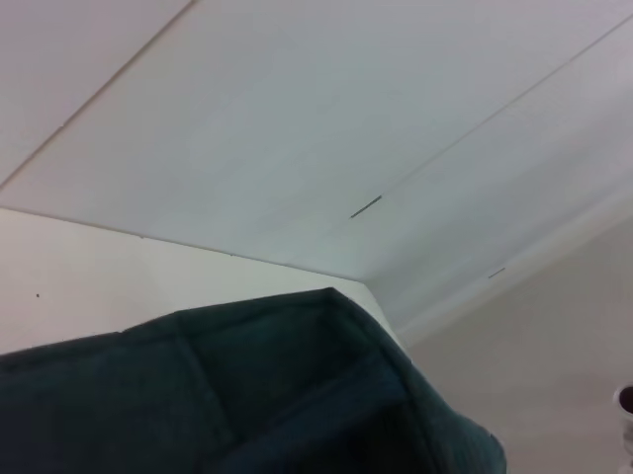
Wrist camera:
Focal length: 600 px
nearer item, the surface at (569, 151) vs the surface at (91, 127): surface at (91, 127)
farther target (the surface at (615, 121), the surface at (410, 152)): surface at (615, 121)
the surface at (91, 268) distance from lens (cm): 44.3
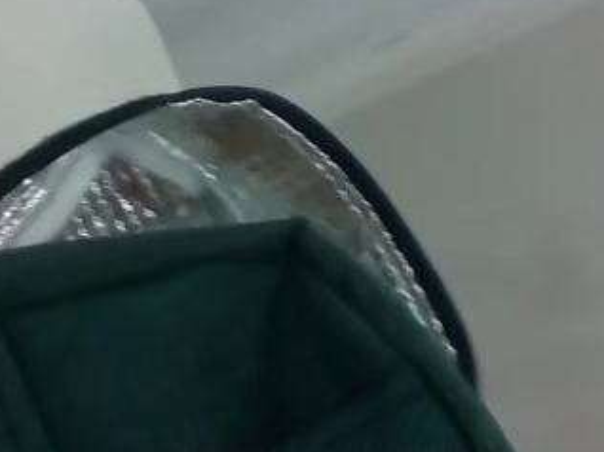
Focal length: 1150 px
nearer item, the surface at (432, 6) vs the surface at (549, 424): surface at (432, 6)
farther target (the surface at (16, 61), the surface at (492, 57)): surface at (492, 57)
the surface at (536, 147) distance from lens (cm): 141.2
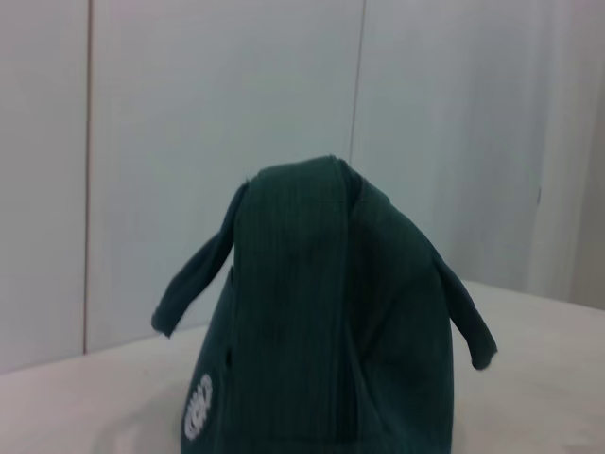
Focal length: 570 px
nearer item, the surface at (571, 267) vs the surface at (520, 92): surface at (520, 92)
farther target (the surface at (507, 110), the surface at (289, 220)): surface at (507, 110)
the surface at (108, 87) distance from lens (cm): 48.7
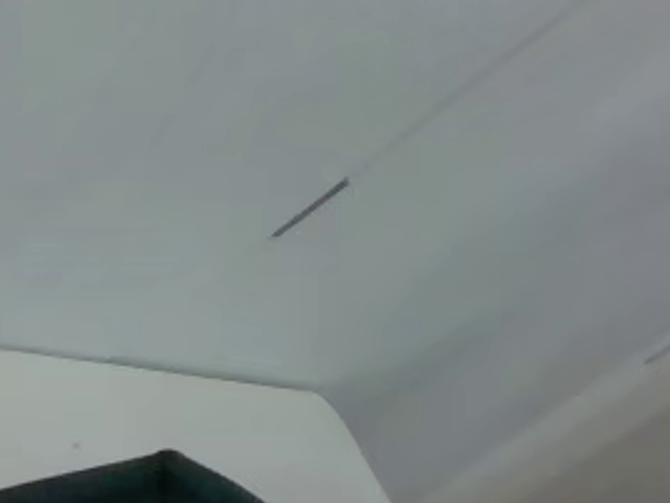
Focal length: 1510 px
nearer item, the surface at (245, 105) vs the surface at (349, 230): surface at (245, 105)
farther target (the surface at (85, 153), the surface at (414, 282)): surface at (414, 282)
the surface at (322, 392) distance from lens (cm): 91.4
